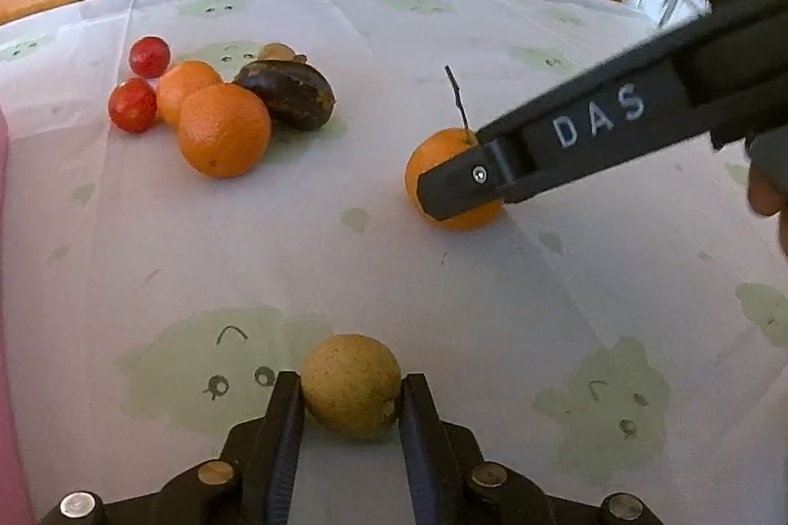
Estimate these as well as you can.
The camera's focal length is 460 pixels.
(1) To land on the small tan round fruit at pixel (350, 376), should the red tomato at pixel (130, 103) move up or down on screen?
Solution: down
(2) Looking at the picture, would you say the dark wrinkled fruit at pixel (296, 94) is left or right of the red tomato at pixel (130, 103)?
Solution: right
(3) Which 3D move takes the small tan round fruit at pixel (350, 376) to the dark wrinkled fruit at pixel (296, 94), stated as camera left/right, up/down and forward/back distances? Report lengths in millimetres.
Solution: left by 23, then up by 99, then forward by 80
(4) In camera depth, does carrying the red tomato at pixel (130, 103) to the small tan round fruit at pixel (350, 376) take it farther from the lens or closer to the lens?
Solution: closer
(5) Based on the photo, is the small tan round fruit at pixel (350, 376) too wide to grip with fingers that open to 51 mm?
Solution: no
